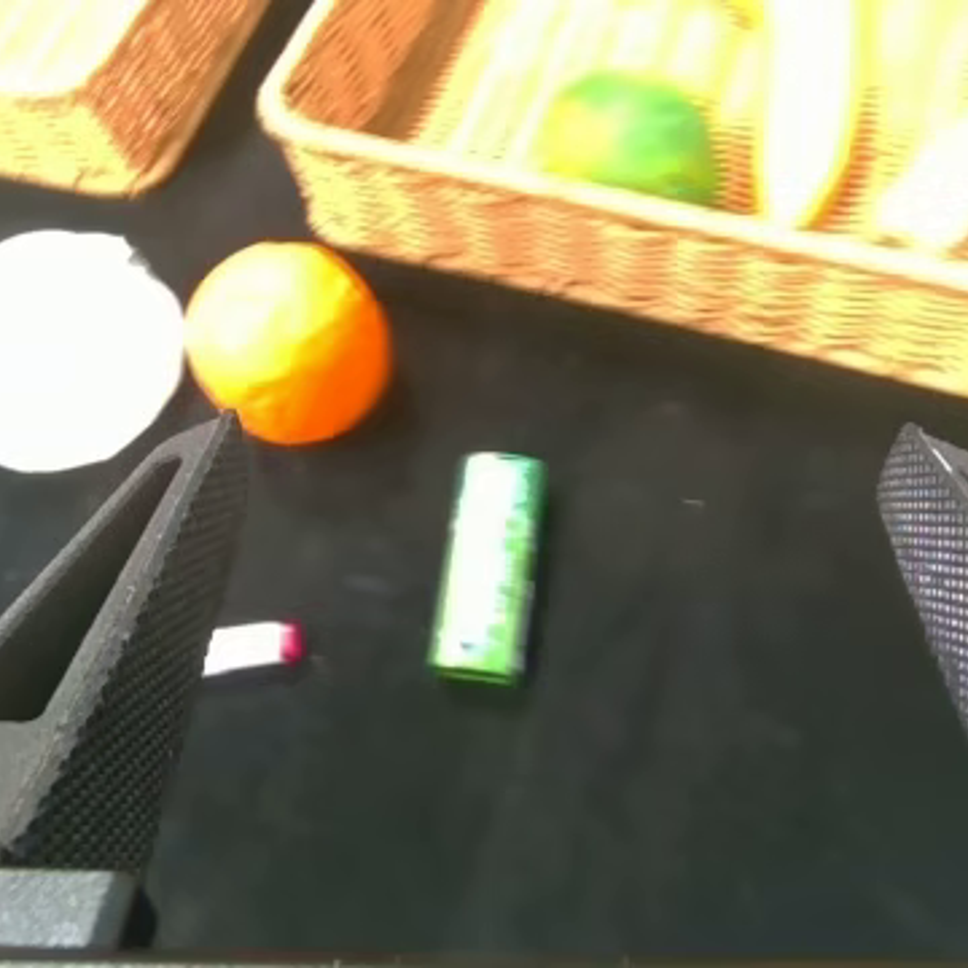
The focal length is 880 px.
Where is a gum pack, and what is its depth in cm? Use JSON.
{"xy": [485, 563], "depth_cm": 31.0}
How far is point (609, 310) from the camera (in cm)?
36.7
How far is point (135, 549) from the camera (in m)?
0.097
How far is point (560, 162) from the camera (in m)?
0.333
